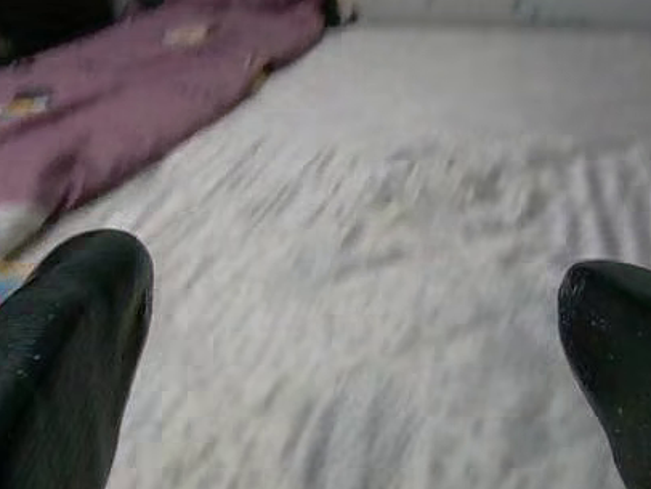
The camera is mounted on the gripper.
Which of these two is further from the camera: pixel (348,433), pixel (156,159)? -> Of pixel (348,433) and pixel (156,159), the more remote from the camera is pixel (156,159).
Pixel (294,265) closer than pixel (494,116)? Write 1 for yes and 0 for no. -> 1
What's the distance to pixel (258,457) from the camera position? Measure in centimetres. -> Along the camera's viewing axis, pixel (258,457) is 32.6 centimeters out.
How far does the camera sit from pixel (276,334)? Measure in centimetres. -> From the lens, pixel (276,334) is about 41.7 centimeters away.
